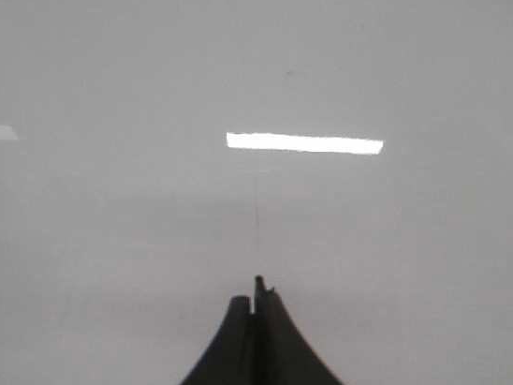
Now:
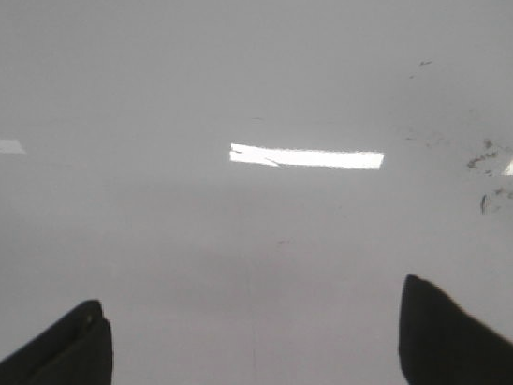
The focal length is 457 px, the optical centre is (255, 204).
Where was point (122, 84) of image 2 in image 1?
out of view
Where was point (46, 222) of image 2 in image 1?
[3, 46]
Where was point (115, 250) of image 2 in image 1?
[87, 80]
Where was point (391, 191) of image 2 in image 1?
[427, 6]
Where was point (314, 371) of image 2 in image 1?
[329, 224]
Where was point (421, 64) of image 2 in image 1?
out of view
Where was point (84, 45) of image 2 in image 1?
out of view
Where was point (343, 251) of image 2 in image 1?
[366, 80]
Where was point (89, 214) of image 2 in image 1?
[55, 36]
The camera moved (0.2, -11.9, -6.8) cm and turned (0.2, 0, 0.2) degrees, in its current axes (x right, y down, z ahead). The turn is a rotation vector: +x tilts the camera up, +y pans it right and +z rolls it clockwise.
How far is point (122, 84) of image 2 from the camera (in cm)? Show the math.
In image 1: out of view, so can't triangulate
Depth by eye ≈ 37.9 cm
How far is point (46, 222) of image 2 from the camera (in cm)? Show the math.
In image 1: (3, 46)
Lens distortion: small
With the camera's turn undone = (3, 46) rotated by (-0.2, 0, -0.2) degrees = (3, 49)
Parallax in y = 49 - 222 = -173 px
Pixels from centre = 49 - 204 = -155 px
Depth = (focal length * move down - pixels from centre * move ahead) / parallax = (457 * (-11.9) - (-155) * (-6.8)) / (-173) = (-5438.3 - 1054) / (-173) = -6492.3 / (-173) = 37.5 cm
